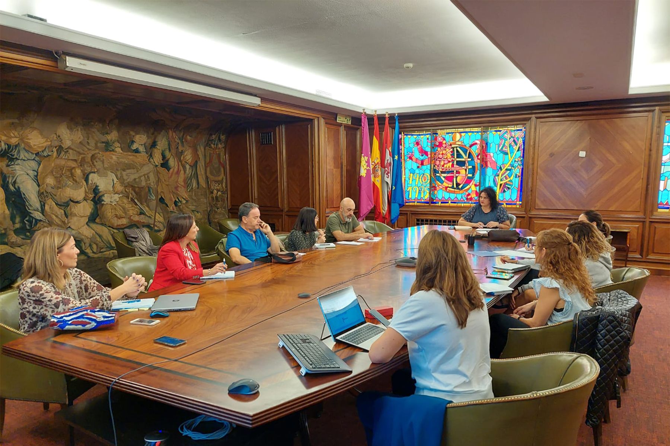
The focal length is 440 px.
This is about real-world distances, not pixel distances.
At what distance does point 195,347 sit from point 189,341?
90 mm

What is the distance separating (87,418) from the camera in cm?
201

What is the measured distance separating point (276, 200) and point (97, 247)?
294 cm

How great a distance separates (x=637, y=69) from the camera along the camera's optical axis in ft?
19.5

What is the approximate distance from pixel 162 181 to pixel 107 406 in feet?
16.3

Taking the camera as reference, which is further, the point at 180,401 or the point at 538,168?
the point at 538,168

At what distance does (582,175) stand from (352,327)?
6.20 metres

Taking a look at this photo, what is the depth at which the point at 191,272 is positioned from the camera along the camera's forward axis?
3127mm

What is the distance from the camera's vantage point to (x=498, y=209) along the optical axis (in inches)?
231

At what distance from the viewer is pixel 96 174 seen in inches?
225

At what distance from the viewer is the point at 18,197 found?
494 cm

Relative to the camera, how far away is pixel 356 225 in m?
5.49

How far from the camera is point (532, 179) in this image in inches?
283

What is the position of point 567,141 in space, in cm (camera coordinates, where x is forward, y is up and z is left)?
(689, 128, -361)

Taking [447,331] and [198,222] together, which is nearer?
[447,331]

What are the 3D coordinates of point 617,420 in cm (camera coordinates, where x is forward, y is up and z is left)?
(269, -120, -171)

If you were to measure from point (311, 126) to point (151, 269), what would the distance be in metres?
4.26

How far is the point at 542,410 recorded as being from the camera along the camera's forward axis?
4.71 feet

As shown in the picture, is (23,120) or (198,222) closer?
(23,120)

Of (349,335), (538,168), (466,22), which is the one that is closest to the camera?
(349,335)

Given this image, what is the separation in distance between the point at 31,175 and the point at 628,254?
26.6ft

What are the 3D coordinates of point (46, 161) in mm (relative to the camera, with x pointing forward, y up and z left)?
(5176, 724, 3371)

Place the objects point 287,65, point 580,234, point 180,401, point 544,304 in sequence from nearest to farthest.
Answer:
point 180,401 → point 544,304 → point 580,234 → point 287,65
